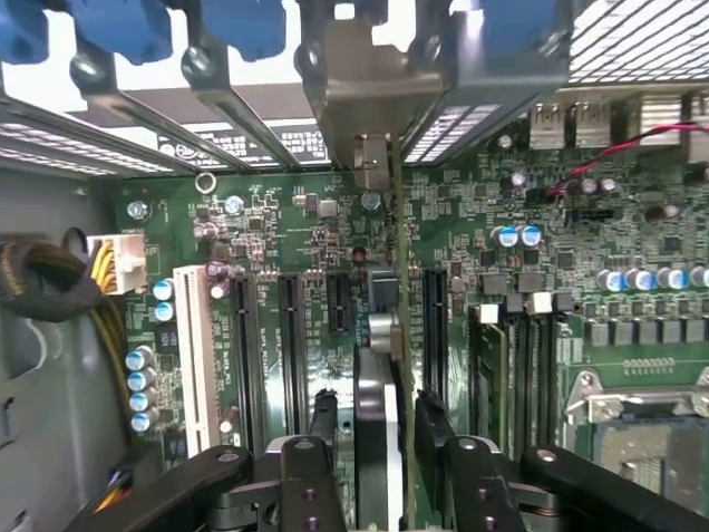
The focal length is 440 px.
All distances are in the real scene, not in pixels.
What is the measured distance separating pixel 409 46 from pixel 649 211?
0.518ft

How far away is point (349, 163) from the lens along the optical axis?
17.1 cm

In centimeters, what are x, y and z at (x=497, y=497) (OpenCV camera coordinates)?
(2.6, 4.3, 8.0)

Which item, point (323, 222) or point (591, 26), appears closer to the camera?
point (591, 26)

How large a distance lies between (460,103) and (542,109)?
0.097 metres

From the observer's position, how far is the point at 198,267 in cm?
18.1

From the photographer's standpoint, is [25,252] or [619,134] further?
[619,134]

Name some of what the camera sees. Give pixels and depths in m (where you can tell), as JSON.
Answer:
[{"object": "gpu", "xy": [378, 366]}, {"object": "motherboard", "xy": [277, 222], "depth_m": 0.188}]

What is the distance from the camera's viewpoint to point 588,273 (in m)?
0.189

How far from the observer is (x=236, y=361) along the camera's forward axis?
0.191 m

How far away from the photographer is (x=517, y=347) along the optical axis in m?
0.190

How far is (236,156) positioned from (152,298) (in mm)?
80

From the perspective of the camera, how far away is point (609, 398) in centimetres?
19.1

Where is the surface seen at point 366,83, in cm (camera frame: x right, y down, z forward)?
(0.2, -3.4, 8.1)

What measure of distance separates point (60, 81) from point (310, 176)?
0.112 m

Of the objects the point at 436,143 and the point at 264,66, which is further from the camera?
the point at 436,143

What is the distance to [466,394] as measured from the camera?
0.193 meters

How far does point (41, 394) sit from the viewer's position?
0.151m
